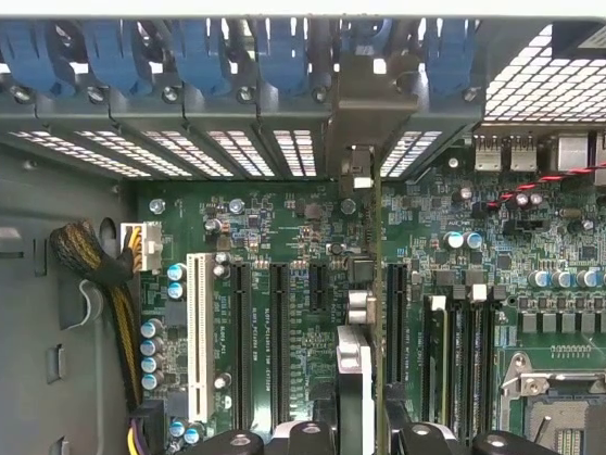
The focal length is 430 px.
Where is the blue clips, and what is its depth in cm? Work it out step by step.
Pixel: (205, 49)
Edges: (175, 62), (224, 53)
Size in pixels = sqrt((224 - 175)^2 + (62 - 53)^2) = 50 px
True size ≈ 1.2 cm
Distance from the camera = focal length * true size / size in pixels = 430 * 1.2 / 50 = 10.3 cm
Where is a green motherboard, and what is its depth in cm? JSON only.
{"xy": [508, 250], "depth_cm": 22.7}
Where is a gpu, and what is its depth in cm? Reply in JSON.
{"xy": [355, 435], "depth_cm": 13.1}
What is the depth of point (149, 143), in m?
0.14
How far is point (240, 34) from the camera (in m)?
0.11
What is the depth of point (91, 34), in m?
0.10
